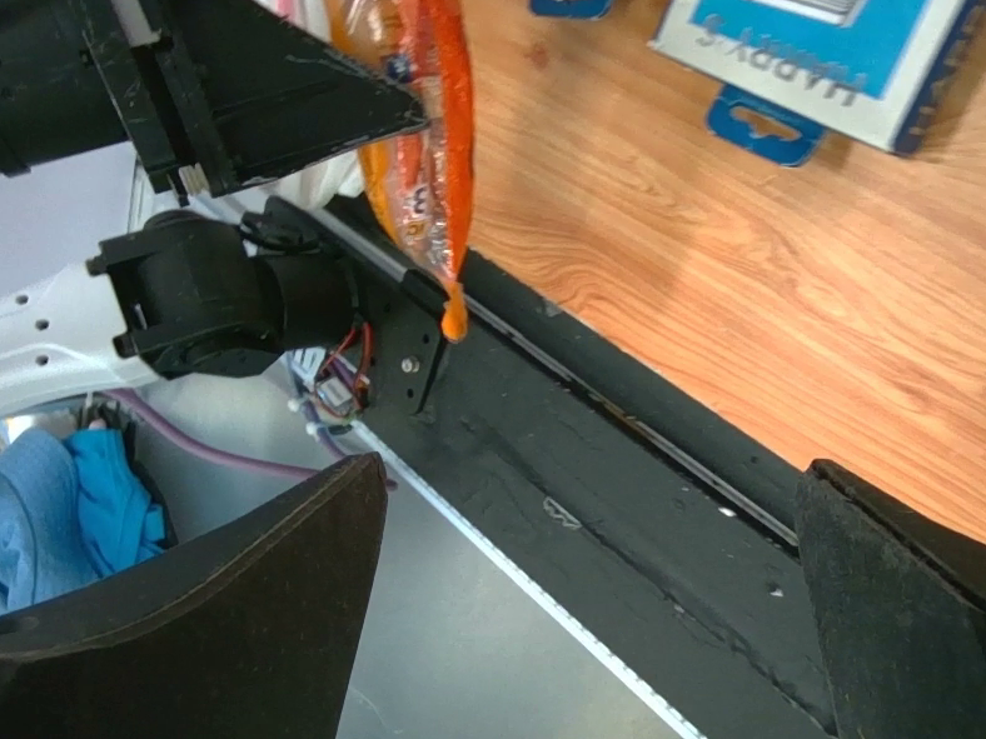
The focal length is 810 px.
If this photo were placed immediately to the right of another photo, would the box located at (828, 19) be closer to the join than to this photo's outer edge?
no
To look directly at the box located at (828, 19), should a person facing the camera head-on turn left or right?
left
